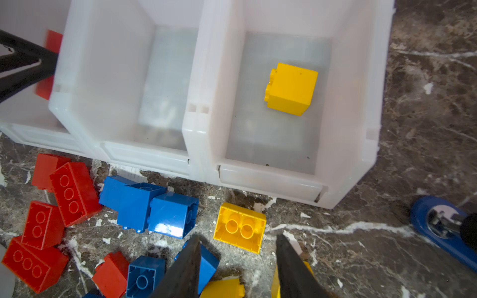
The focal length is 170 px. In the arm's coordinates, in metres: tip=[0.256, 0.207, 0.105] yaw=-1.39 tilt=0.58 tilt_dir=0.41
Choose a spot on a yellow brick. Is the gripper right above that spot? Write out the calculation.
Yellow brick: pixel (240, 227)
Going straight down, the gripper lands at: (247, 208)
Gap right in the picture ≈ -0.007 m
Gap up in the picture ≈ -0.016 m
Picture right, in the arm's axes = (cos(yaw), sin(yaw)) = (cos(-1.39), sin(-1.39)) = (0.180, -0.984)
Picture up, in the arm's axes = (-sin(yaw), cos(yaw)) = (0.984, 0.180)
Move = gap right × picture right + gap up × picture up = -0.007 × (0.180, -0.984) + (-0.016) × (0.984, 0.180) = (-0.017, 0.004) m
Target = tip + move = (0.256, 0.207) + (-0.017, 0.004) = (0.239, 0.211) m
Distance to move = √((-0.017)² + 0.004²) = 0.017 m
Lined up (within 0.02 m)? 0.017 < 0.02, so yes
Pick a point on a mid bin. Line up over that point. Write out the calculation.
Mid bin: pixel (144, 154)
Going straight down, the gripper lands at: (247, 208)
Gap right in the picture ≈ -0.098 m
Gap up in the picture ≈ 0.053 m
Picture right, in the arm's axes = (cos(yaw), sin(yaw)) = (cos(-1.39), sin(-1.39)) = (0.180, -0.984)
Picture up, in the arm's axes = (-sin(yaw), cos(yaw)) = (0.984, 0.180)
Move = gap right × picture right + gap up × picture up = -0.098 × (0.180, -0.984) + 0.053 × (0.984, 0.180) = (0.035, 0.106) m
Target = tip + move = (0.256, 0.207) + (0.035, 0.106) = (0.291, 0.313) m
Distance to move = √(0.035² + 0.106²) = 0.112 m
Lined up before the move (within 0.02 m)? 0.112 ≥ 0.02, so no
